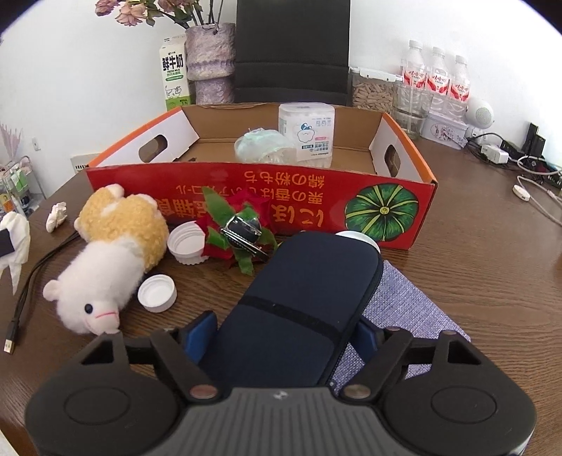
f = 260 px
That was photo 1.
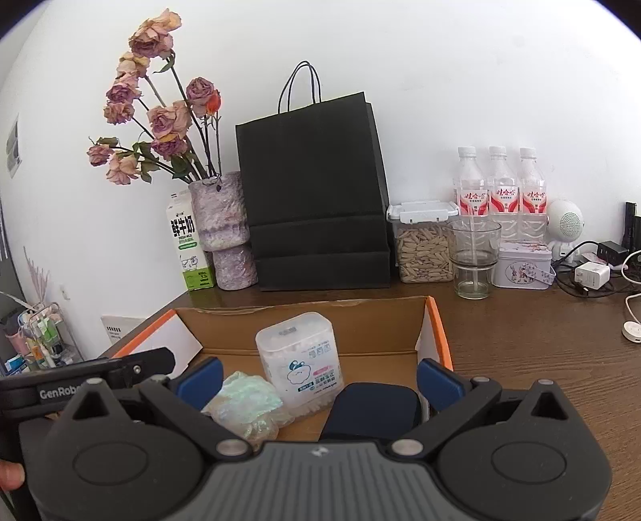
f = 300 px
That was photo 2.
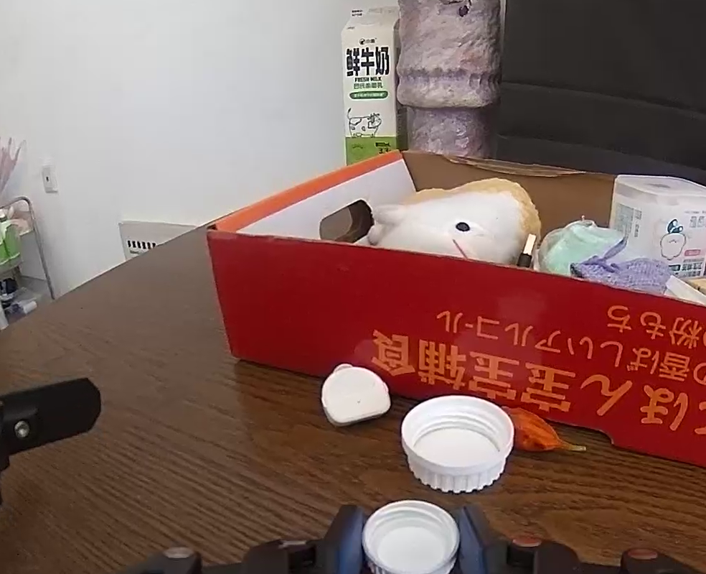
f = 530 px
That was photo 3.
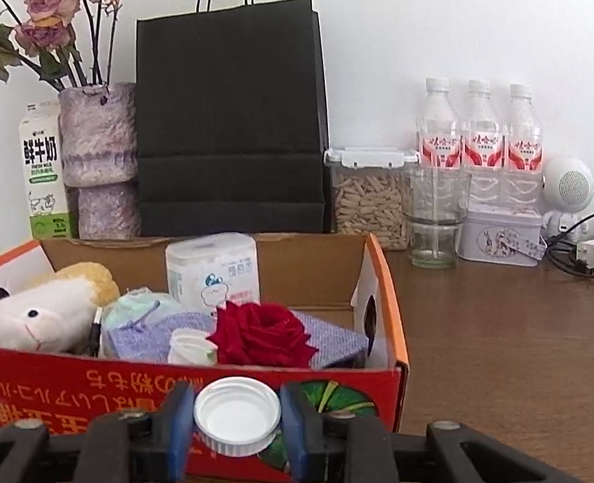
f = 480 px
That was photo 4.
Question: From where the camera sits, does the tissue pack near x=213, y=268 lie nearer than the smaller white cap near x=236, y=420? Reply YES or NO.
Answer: NO

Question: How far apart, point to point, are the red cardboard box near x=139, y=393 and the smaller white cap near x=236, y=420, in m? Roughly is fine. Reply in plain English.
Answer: The red cardboard box near x=139, y=393 and the smaller white cap near x=236, y=420 are 0.10m apart.

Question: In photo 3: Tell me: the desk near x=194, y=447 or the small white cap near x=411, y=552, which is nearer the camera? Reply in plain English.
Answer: Out of the desk near x=194, y=447 and the small white cap near x=411, y=552, closest to the camera is the small white cap.

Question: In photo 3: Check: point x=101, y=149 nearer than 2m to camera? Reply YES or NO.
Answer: YES

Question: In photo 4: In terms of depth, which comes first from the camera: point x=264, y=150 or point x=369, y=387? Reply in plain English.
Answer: When point x=264, y=150 and point x=369, y=387 are compared by distance to the camera, the closer is point x=369, y=387.

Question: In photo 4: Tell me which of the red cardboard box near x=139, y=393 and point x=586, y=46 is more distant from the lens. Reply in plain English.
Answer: Between point x=586, y=46 and the red cardboard box near x=139, y=393, the one that lies farther from the camera is point x=586, y=46.

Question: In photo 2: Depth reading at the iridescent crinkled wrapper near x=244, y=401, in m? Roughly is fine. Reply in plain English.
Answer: Seen from the camera, the iridescent crinkled wrapper near x=244, y=401 lies at a depth of 0.21m.

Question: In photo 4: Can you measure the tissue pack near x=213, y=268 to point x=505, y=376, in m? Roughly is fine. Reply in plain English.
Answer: Measured point to point, the tissue pack near x=213, y=268 and point x=505, y=376 are 0.22m apart.

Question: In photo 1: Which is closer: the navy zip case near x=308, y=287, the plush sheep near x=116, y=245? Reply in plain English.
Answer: Between the plush sheep near x=116, y=245 and the navy zip case near x=308, y=287, the nearer to the camera turns out to be the navy zip case.

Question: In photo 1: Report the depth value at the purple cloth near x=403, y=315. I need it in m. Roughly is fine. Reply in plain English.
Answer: The scene depth at the purple cloth near x=403, y=315 is 0.16m.

